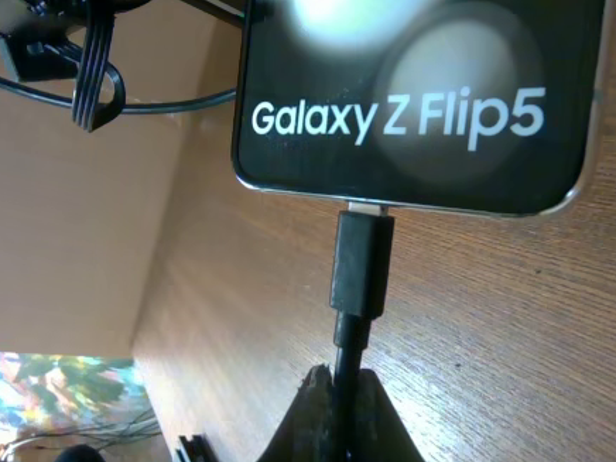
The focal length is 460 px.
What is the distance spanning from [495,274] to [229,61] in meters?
0.52

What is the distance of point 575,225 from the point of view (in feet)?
0.61

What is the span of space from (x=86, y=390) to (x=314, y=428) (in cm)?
247.9

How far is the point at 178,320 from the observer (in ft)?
1.94

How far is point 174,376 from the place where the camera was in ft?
1.84

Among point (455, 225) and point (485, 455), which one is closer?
point (485, 455)

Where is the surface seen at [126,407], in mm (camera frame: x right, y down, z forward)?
(-865, 846, 2294)

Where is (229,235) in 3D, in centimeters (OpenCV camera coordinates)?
(-8.3, 0.4, 50.6)

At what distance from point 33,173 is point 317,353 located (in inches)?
21.14

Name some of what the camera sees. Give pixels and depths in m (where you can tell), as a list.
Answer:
- phone [418, 96]
- charger [362, 263]: 0.082 m

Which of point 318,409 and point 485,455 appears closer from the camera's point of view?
point 318,409

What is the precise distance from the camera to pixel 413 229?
26.7 centimetres

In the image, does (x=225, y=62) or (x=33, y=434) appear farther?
(x=33, y=434)

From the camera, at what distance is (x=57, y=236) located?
0.69m

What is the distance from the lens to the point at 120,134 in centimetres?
69.7

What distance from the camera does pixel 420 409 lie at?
0.777 feet

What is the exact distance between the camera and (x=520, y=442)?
0.614 feet

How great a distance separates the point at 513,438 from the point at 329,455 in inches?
6.16
